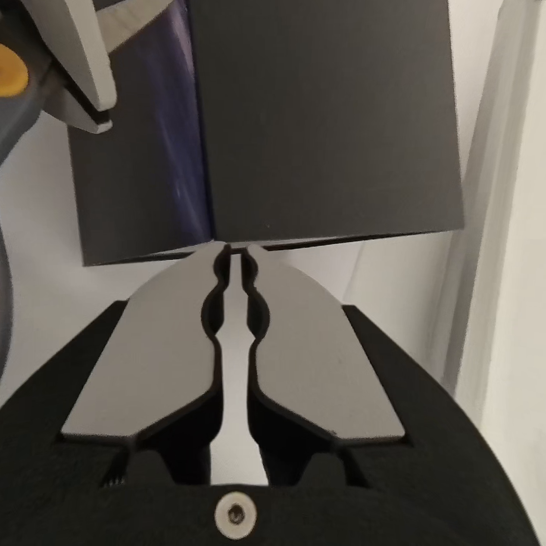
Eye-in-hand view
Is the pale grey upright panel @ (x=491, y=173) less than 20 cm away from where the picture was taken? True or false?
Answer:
False
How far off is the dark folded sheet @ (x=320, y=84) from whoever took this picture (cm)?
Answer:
19.3 cm
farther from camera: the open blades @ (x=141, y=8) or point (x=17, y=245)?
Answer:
Point (x=17, y=245)
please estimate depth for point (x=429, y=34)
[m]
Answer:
0.287 m
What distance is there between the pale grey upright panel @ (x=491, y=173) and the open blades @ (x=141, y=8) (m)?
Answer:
0.444 m
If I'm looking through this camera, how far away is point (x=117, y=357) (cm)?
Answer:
7.4 cm
